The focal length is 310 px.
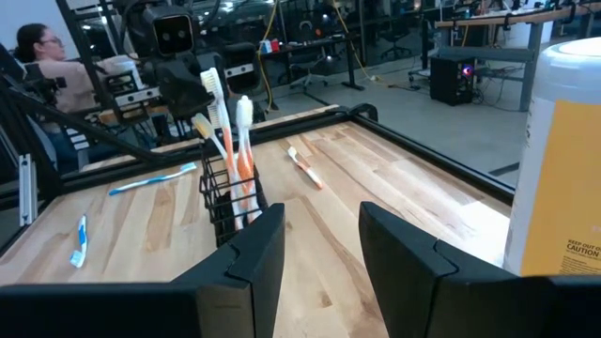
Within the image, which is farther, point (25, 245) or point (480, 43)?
point (480, 43)

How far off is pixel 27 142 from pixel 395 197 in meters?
0.725

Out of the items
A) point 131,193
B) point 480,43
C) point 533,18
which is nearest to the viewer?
point 131,193

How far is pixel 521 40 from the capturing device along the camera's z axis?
2.840 m

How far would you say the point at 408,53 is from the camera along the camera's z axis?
5.030m

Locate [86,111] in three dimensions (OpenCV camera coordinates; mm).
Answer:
(-1129, -290, 1604)

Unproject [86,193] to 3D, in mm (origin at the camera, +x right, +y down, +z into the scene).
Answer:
(-462, 62, 657)

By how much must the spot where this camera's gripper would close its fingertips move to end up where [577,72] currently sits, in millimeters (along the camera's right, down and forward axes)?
(163, -76, 78)

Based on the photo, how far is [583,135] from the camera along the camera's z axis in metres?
0.194

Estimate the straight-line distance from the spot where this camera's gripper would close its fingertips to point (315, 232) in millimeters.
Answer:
314

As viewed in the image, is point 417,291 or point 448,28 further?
point 448,28

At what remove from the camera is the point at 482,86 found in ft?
11.101

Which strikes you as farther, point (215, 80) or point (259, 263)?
point (215, 80)

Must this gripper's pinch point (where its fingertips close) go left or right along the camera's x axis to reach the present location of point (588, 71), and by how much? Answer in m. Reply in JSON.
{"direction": "right", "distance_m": 0.165}

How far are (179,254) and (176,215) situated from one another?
0.370ft

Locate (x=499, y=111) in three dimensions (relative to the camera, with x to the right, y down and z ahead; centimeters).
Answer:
(188.7, -51.2, 283.9)

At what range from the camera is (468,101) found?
3.179 meters

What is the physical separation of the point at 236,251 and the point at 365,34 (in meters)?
5.148

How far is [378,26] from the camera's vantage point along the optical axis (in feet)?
15.386

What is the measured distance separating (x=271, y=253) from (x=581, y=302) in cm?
6.0

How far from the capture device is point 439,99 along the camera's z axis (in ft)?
10.971

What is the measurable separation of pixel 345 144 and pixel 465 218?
0.329 meters

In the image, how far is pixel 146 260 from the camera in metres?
0.418

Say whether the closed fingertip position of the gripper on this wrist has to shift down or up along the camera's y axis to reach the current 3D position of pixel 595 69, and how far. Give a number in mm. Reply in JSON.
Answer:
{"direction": "up", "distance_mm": 75}

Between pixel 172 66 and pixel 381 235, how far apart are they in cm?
32.4

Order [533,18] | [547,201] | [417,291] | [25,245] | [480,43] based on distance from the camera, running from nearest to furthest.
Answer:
[417,291], [547,201], [25,245], [533,18], [480,43]

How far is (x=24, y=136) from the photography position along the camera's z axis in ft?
2.000
